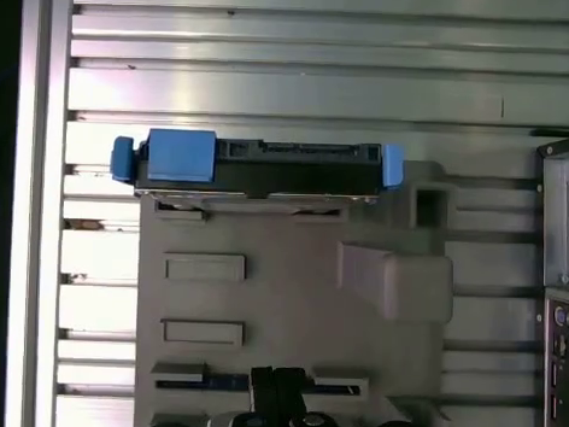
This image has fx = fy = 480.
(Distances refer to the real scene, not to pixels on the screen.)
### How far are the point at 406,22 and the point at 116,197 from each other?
About 249 mm, straight-line.

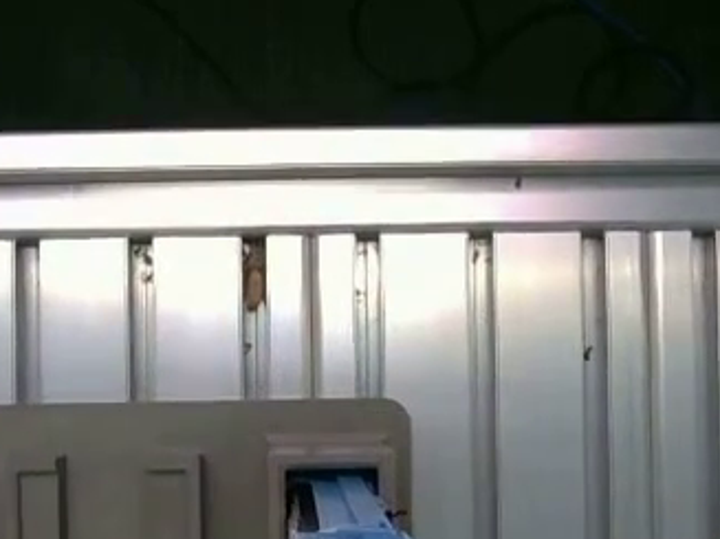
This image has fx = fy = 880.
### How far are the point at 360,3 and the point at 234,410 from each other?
About 970 mm, straight-line.

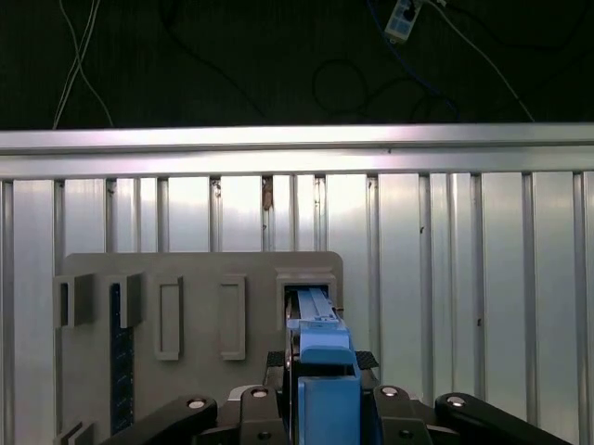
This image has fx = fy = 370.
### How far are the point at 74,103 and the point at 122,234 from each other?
About 1068 mm, straight-line.

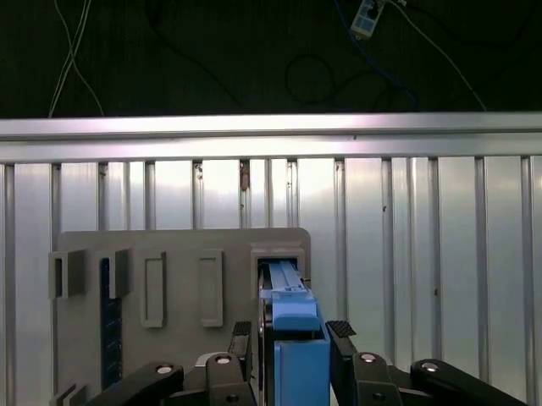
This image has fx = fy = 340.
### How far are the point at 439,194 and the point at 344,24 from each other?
About 1031 mm, straight-line.

